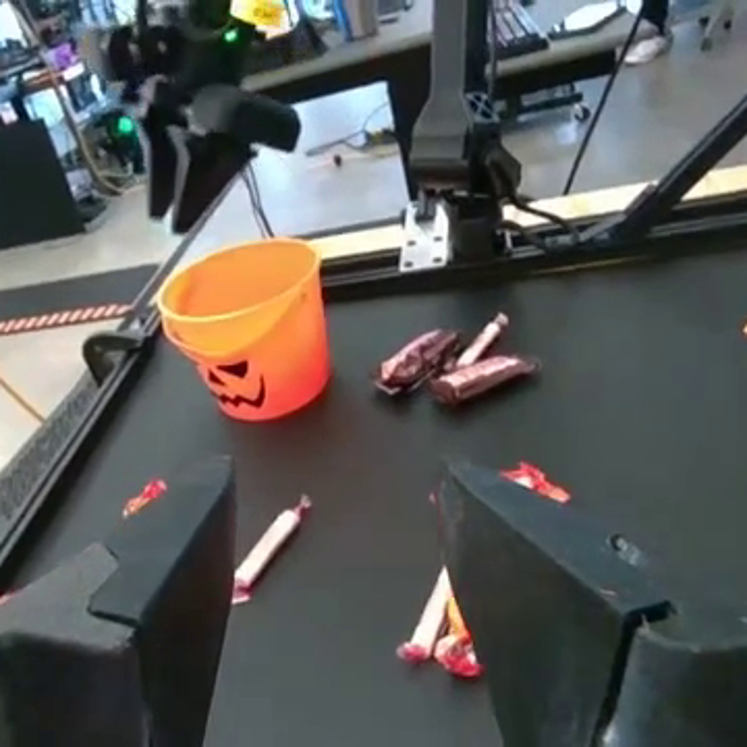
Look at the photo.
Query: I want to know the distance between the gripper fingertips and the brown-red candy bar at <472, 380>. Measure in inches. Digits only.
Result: 17.6
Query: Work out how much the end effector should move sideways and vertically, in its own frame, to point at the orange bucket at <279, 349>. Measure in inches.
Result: 0.4 left; 4.4 down
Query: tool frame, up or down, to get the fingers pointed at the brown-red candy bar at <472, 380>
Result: down
